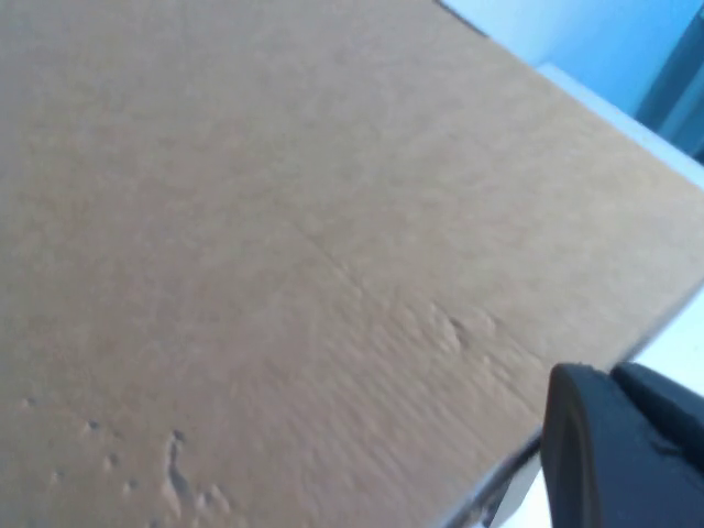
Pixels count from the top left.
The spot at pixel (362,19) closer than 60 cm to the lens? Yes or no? Yes.
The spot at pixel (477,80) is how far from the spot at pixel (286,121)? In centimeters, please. 9.8
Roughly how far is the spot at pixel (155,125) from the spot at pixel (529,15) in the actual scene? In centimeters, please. 63.0
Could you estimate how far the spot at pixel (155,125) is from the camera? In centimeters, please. 25.0
